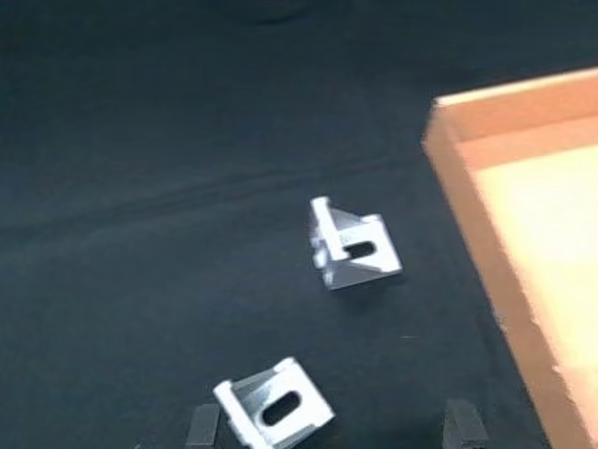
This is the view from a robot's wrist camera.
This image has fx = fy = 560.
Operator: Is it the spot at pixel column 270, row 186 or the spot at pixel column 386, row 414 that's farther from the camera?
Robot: The spot at pixel column 270, row 186 is deeper.
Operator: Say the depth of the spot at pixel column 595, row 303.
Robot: I'd say 29.2 cm.
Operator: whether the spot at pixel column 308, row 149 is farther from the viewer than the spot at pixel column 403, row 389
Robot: Yes.
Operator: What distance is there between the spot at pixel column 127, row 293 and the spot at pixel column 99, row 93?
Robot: Estimated: 14.0 cm.
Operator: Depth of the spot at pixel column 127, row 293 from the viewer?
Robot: The depth is 28.8 cm.
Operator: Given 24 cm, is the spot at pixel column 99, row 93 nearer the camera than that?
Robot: No.
